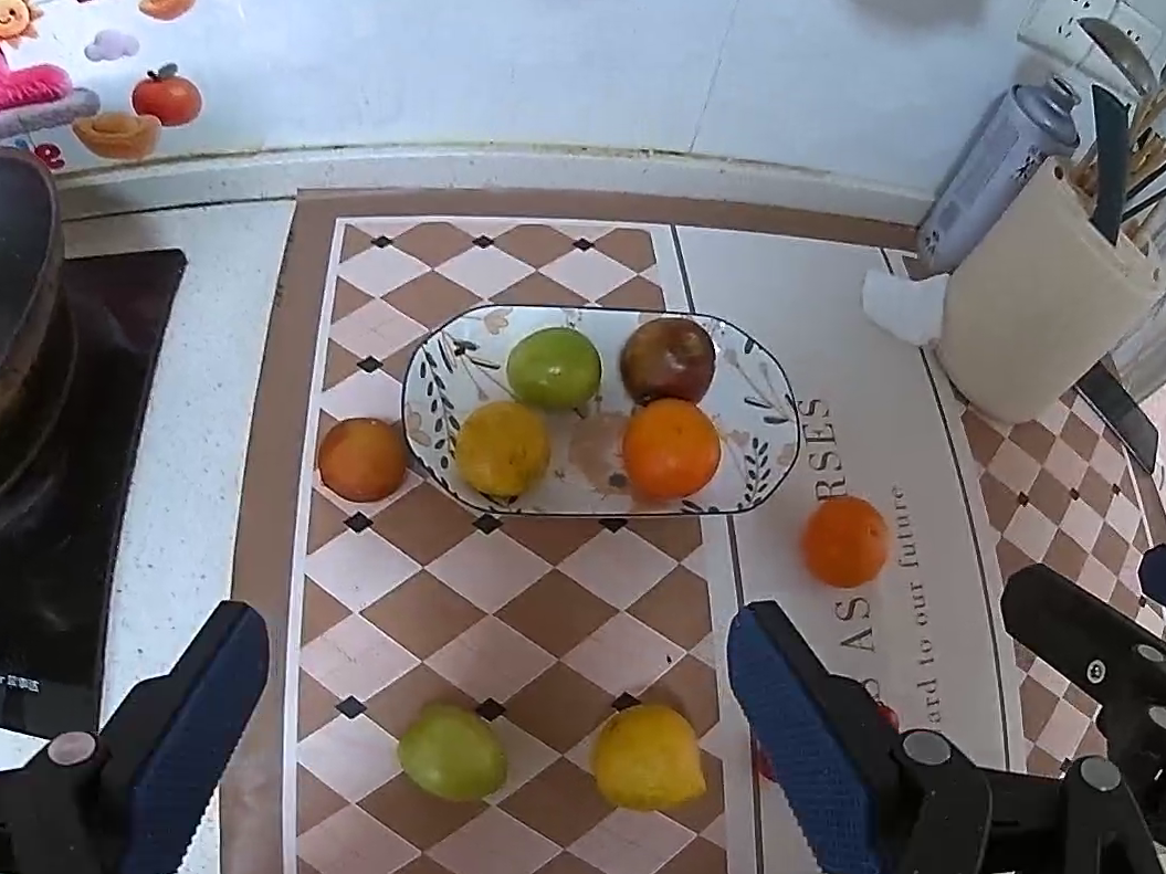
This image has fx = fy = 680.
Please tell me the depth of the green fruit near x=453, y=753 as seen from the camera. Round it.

33 centimetres from the camera.

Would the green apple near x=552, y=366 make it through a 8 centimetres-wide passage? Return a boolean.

true

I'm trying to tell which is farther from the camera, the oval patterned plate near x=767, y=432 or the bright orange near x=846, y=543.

The oval patterned plate, by depth.

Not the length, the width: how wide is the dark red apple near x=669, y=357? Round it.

My estimate is 6 centimetres.

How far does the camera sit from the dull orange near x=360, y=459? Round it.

The camera is 40 centimetres from the dull orange near x=360, y=459.

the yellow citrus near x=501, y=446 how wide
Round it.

Probably around 6 centimetres.

